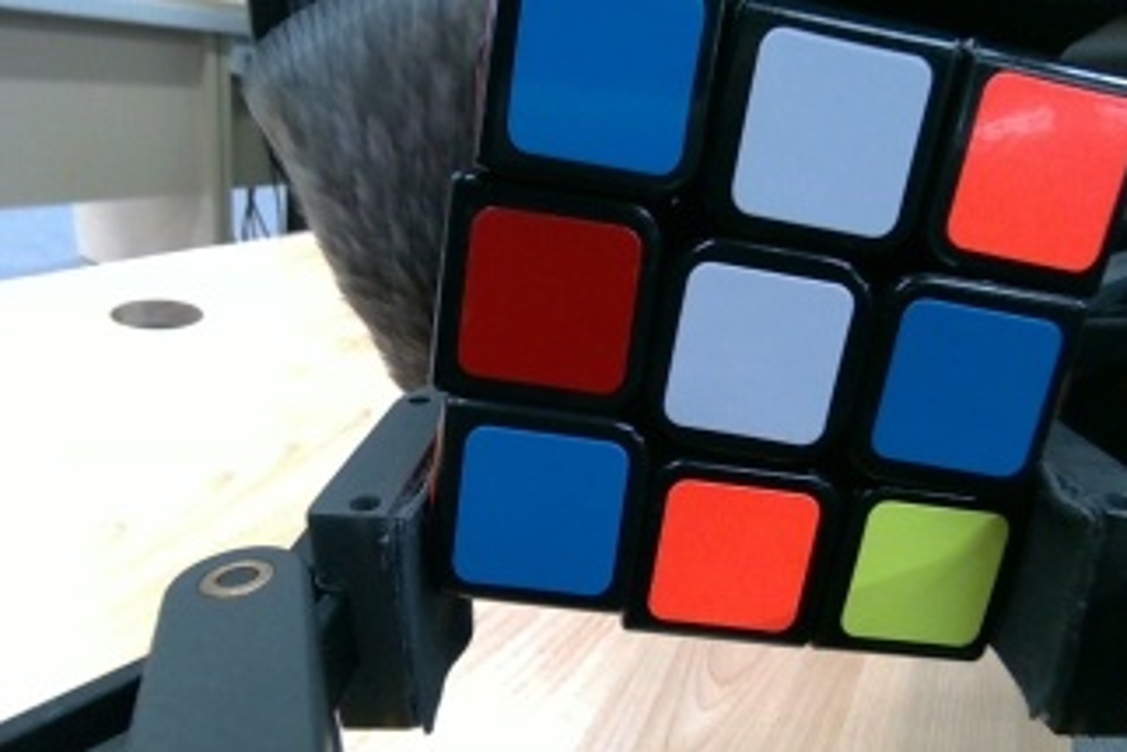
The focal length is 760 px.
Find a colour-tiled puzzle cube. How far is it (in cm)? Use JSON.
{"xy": [789, 197], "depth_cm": 7.1}
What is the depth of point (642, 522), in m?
0.080
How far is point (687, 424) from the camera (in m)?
0.077
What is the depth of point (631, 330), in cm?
7.4
